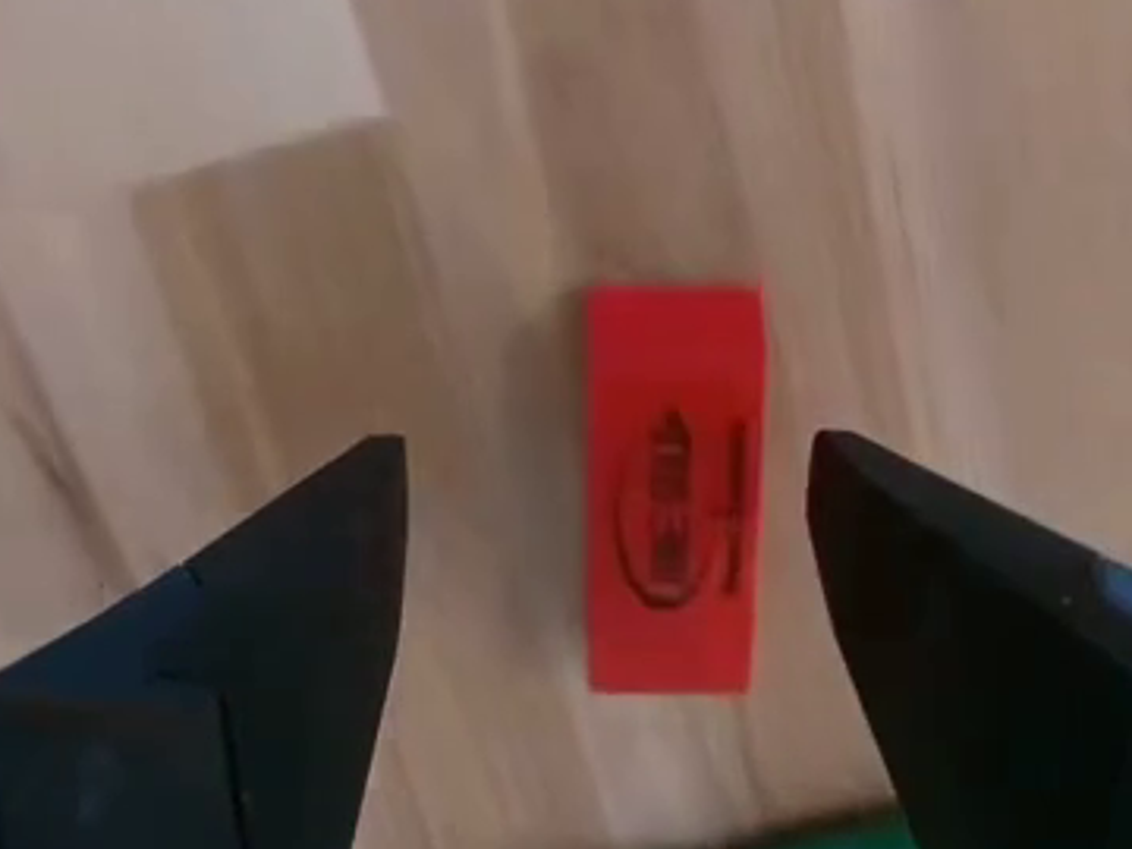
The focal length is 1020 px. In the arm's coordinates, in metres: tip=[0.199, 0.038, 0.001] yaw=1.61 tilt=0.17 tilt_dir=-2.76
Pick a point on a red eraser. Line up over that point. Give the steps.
Red eraser: pixel (680, 482)
Going straight down, the gripper lands at: (621, 443)
Offset right in the picture ≈ 0.007 m
Offset up in the picture ≈ -0.004 m
Picture right, in the arm's axes = (cos(yaw), sin(yaw)) = (cos(1.61), sin(1.61)) = (-0.039, 0.999)
Picture up, in the arm's axes = (-sin(yaw), cos(yaw)) = (-0.999, -0.039)
Move = offset right × picture right + offset up × picture up = 0.007 × (-0.039, 0.999) + (-0.004) × (-0.999, -0.039) = (0.004, 0.007) m
Goal = tip + move = (0.199, 0.038) + (0.004, 0.007) = (0.203, 0.045) m
Length of the move = √(0.004² + 0.007²) = 0.008 m
Already lined up (within 0.02 m)? 0.008 < 0.02, so yes
